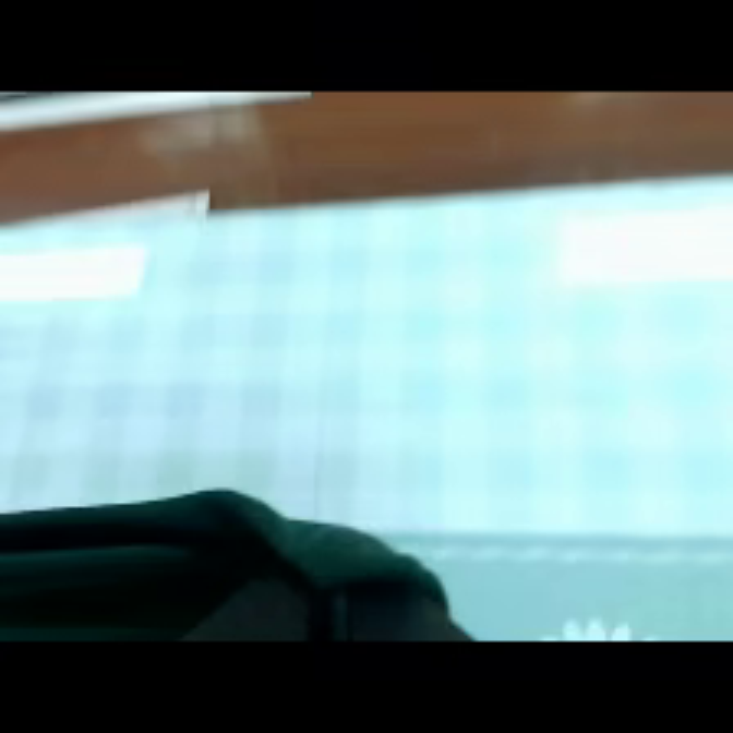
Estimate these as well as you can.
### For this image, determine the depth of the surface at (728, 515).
0.372 m

